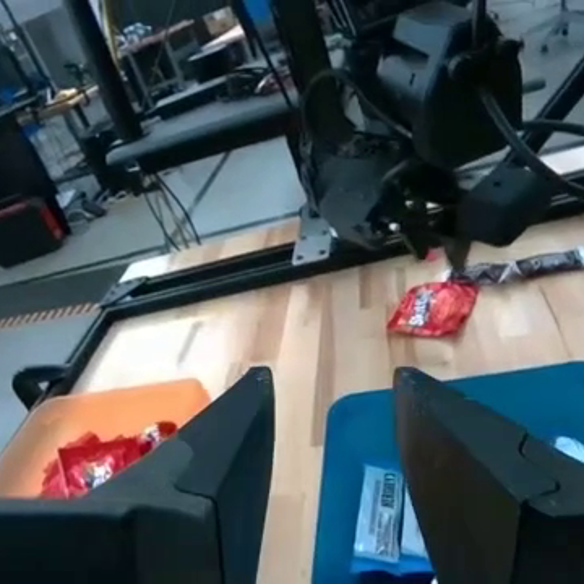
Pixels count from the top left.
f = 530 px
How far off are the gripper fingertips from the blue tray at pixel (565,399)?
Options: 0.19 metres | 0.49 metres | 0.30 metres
0.30 metres
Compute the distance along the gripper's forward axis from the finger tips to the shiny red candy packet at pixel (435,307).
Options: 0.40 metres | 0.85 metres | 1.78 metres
0.40 metres
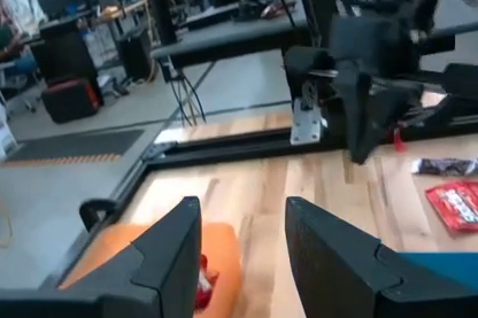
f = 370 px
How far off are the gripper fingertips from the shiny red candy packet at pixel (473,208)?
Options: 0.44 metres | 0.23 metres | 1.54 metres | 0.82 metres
0.44 metres
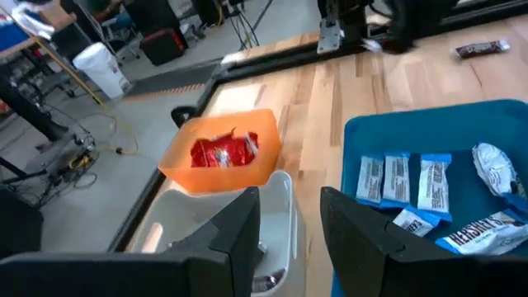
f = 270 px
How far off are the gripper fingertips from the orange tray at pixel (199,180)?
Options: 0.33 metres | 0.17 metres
0.33 metres
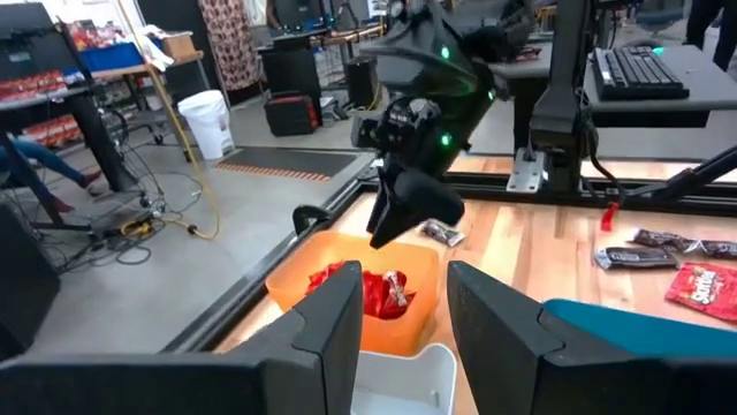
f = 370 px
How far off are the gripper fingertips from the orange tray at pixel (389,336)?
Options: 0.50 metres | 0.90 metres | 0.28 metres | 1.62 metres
0.28 metres
